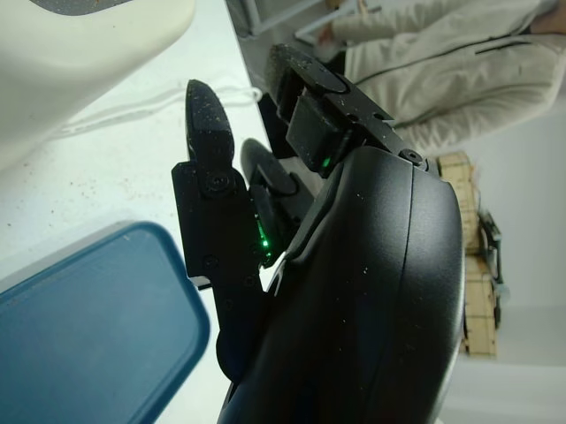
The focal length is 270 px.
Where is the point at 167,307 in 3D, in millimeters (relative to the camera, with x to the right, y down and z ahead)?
(-110, 105, 276)

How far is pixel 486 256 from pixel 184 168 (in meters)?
2.769

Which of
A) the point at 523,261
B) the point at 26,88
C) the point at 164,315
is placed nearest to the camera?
the point at 26,88

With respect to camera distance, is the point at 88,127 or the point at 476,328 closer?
the point at 88,127

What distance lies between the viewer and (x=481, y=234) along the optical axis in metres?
2.198

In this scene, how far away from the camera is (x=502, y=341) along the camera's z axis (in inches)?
86.48

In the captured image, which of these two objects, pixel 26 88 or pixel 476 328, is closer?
pixel 26 88

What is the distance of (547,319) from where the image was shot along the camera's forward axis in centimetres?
213.5

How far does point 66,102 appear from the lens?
9.9cm

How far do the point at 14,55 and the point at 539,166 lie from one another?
2.952 metres

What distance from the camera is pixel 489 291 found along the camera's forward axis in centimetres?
216.4

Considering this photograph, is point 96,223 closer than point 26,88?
No

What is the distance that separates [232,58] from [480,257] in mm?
2568

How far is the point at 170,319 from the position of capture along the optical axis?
0.276 m

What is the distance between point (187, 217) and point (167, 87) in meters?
0.303

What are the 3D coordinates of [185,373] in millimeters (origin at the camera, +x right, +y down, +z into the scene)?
(-92, 174, 277)

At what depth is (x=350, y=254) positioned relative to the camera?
0.205 feet

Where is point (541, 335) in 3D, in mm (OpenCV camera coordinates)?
(2184, 1039, 2075)

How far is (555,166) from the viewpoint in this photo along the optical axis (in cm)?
200.3

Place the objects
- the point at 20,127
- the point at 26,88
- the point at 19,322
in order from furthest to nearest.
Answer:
the point at 19,322, the point at 20,127, the point at 26,88

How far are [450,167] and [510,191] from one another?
20.14 inches

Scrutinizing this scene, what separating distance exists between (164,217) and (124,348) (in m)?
0.128

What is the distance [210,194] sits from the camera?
0.261ft
